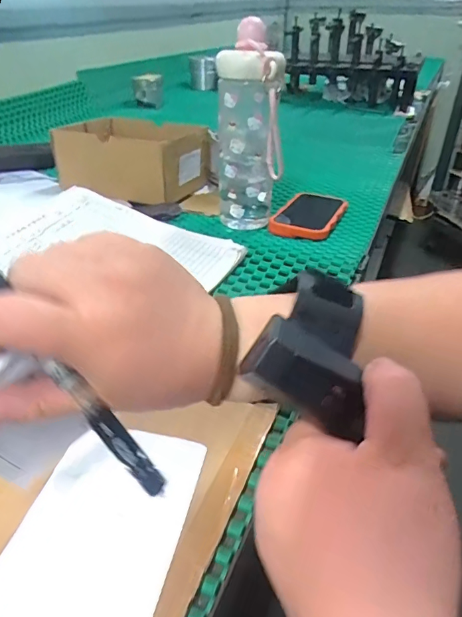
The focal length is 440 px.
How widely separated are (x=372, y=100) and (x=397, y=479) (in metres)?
1.55

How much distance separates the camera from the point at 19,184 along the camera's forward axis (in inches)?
28.99

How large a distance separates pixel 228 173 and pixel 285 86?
1.08 meters

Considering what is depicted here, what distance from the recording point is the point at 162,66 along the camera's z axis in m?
1.55

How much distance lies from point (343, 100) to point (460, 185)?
3.853ft

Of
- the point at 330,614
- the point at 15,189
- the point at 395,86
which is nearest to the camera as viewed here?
the point at 330,614

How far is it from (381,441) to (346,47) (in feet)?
5.01

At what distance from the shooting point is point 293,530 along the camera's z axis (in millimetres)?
167

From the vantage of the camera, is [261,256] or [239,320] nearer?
[239,320]

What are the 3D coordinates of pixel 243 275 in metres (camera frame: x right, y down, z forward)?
(0.014, -0.038, 0.506)

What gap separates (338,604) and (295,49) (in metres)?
1.49

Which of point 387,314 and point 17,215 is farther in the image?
point 17,215

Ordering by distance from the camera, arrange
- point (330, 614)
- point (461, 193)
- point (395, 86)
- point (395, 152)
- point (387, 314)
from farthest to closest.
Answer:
point (461, 193)
point (395, 86)
point (395, 152)
point (387, 314)
point (330, 614)

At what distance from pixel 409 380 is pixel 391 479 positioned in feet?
0.13

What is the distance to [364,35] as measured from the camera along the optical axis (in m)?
1.32

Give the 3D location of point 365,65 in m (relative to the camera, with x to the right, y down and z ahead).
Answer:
(0.404, -0.729, 1.330)

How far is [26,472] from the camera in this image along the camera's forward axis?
9.51 inches

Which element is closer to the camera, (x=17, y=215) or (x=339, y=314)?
(x=339, y=314)

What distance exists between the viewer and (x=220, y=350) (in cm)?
22.0

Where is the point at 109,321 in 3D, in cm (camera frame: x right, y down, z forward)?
(-5.1, 0.5, 18.5)

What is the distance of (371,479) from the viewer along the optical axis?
156 mm

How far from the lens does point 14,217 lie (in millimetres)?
616

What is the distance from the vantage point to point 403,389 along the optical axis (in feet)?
0.56
